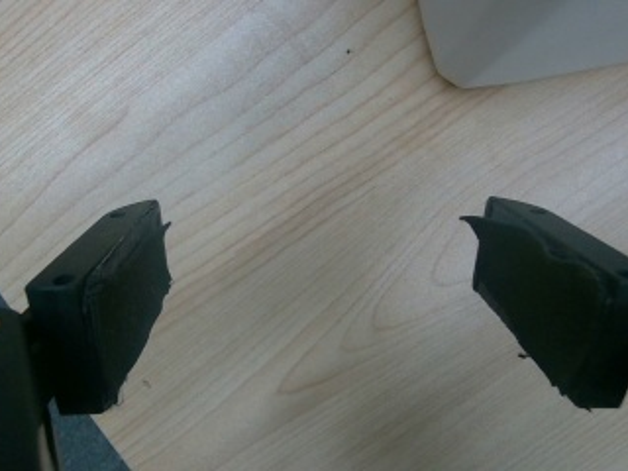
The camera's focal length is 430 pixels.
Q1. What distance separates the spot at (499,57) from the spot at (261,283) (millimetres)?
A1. about 116 millimeters

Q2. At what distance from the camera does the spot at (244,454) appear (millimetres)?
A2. about 178 millimeters

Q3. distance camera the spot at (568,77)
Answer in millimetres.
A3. about 175 millimeters

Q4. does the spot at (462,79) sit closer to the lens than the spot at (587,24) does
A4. no

